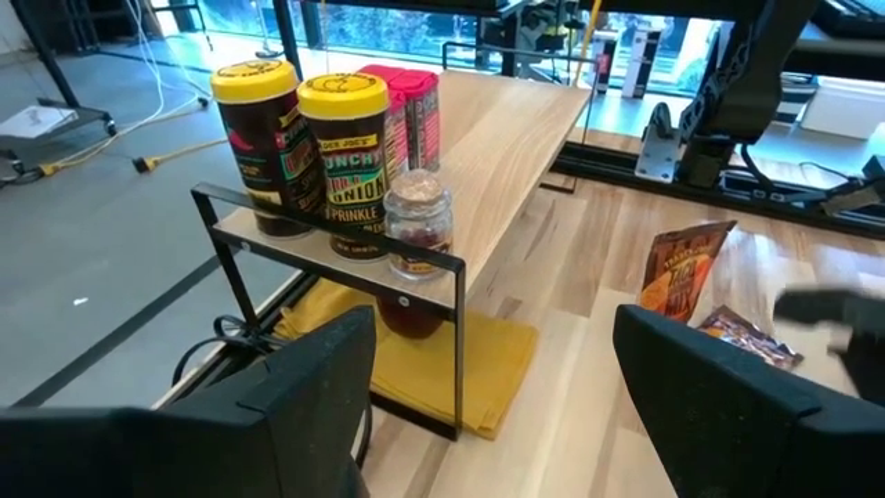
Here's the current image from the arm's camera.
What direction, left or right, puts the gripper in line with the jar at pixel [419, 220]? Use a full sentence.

From the hand's current position, the jar at pixel [419, 220] is to the left.

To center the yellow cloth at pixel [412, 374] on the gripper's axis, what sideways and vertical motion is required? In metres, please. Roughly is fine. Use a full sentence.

To line the gripper up with the yellow cloth at pixel [412, 374] in its own frame, it should move 0.04m left and 0.18m down.

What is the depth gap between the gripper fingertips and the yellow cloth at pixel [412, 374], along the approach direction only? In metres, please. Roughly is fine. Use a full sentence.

The forward distance from the fingertips along the gripper's pointing direction to the yellow cloth is 0.24m.

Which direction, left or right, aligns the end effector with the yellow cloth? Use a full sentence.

To reach the yellow cloth, the hand has to go left.

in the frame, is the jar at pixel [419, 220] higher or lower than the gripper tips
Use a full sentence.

The jar at pixel [419, 220] is higher in the frame.

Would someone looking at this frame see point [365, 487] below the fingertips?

Yes.

